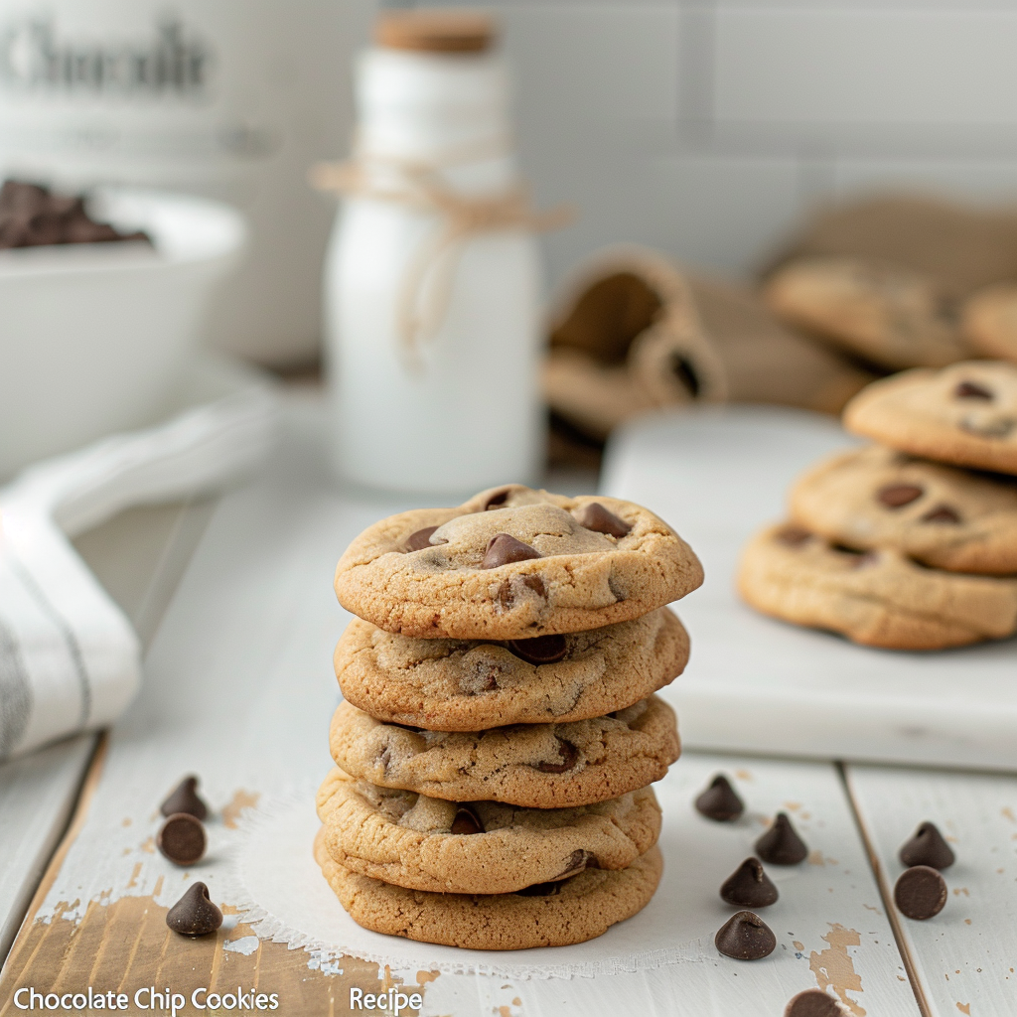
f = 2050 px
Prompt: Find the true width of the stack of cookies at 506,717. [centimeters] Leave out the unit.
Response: 7.1

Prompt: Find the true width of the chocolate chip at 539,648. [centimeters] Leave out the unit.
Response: 1.2

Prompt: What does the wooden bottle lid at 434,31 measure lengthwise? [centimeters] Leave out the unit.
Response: 3.6

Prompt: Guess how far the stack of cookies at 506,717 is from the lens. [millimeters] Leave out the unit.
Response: 415

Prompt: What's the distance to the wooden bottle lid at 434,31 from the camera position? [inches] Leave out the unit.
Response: 24.0

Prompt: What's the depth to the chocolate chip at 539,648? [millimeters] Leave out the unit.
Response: 420

